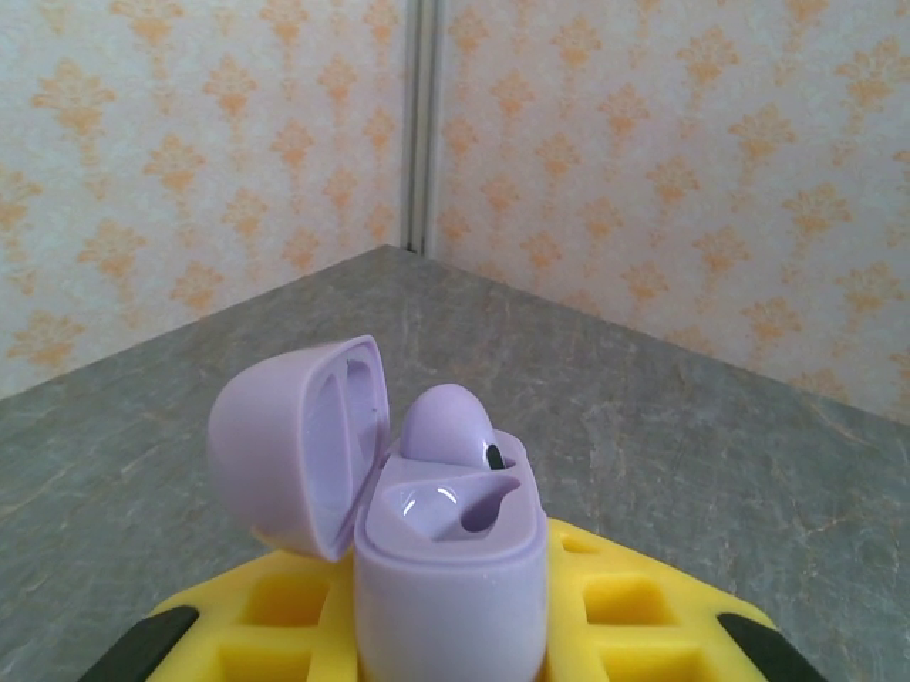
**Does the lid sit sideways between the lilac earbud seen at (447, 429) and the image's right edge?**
no

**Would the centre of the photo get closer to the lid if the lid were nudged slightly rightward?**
yes

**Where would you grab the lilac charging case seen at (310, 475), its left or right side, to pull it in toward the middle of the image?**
right

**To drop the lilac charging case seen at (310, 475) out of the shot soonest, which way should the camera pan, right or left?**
right

